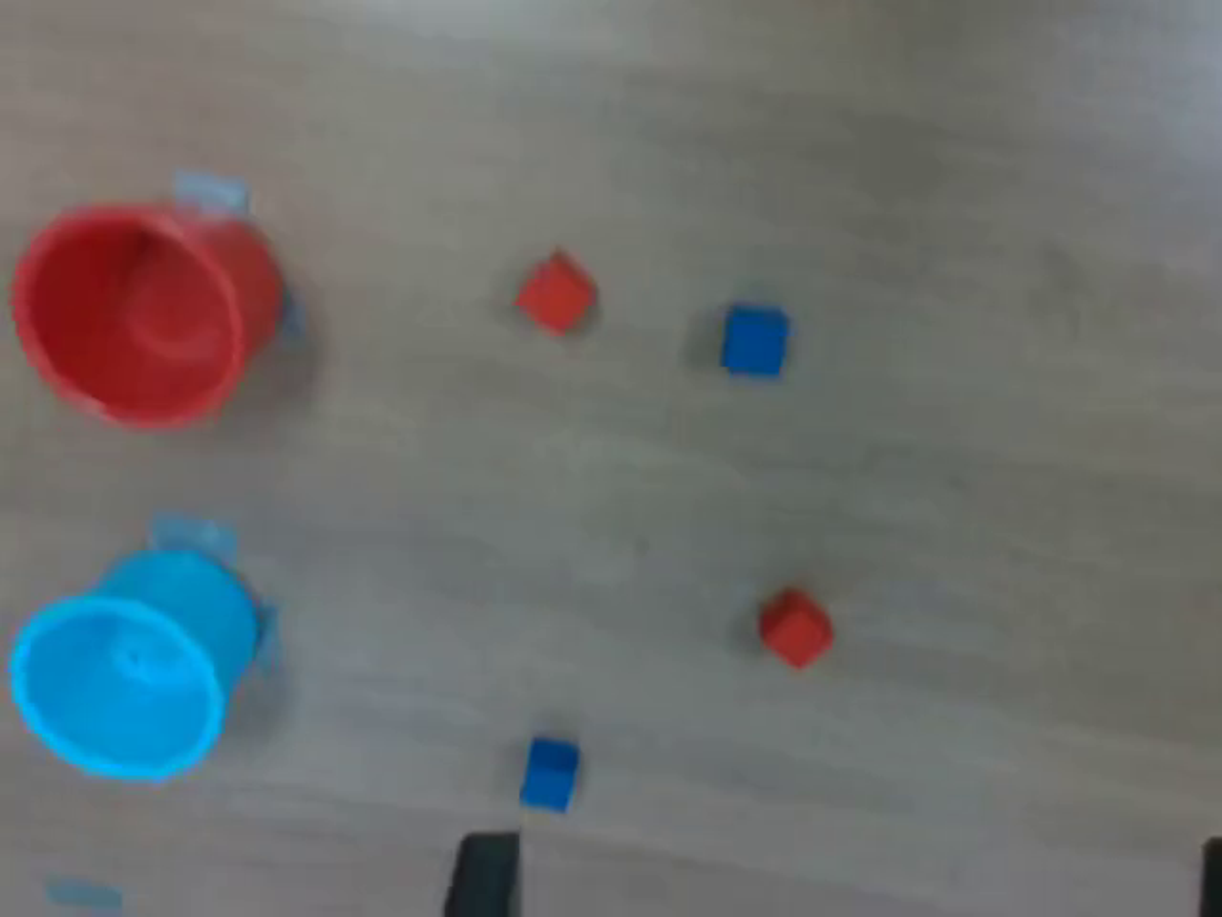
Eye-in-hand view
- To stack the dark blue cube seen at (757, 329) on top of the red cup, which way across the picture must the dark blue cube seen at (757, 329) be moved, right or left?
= left
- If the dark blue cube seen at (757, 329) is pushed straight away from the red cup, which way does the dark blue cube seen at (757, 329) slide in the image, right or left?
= right
